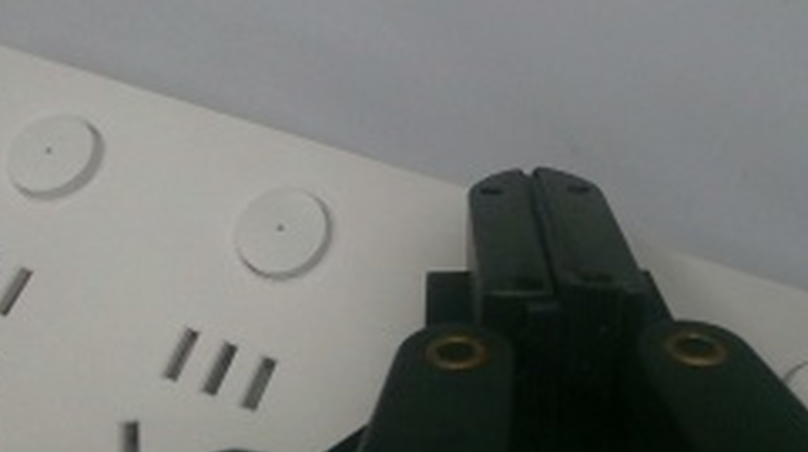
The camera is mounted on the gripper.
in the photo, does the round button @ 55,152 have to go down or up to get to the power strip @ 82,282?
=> down
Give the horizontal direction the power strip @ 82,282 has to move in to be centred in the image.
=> right
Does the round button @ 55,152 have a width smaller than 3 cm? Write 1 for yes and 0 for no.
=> 1
